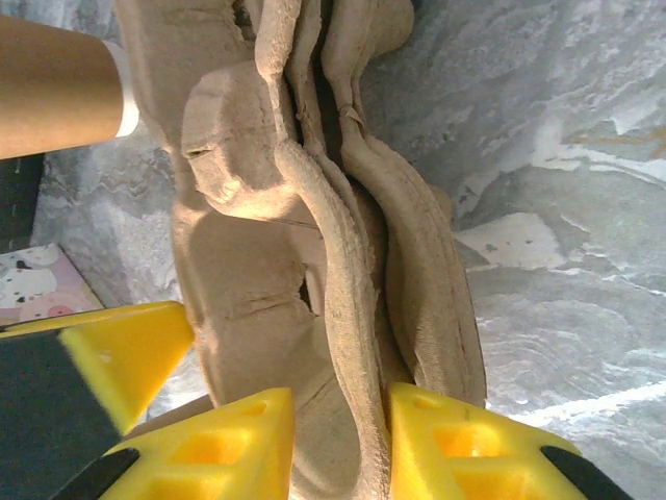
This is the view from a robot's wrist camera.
- The carrier seen at (260,260) is how far from the camera?
A: 27 cm
B: 14 cm
- B: 14 cm
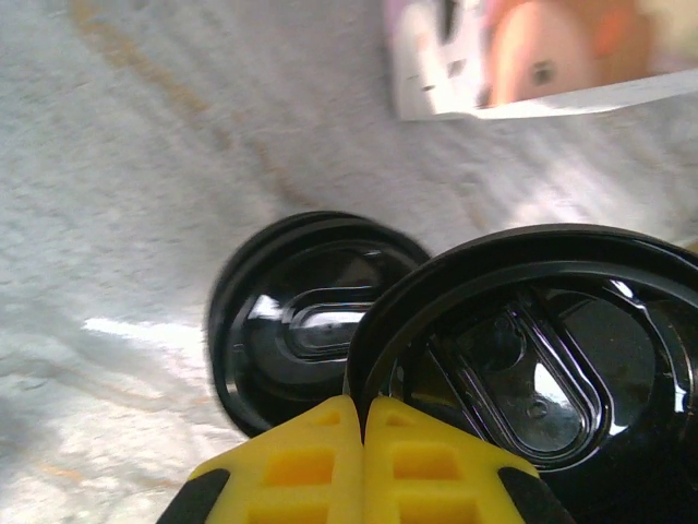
- The surface at (486,423) is how far from the camera?
A: 5 cm
B: 10 cm
C: 7 cm
- B: 10 cm
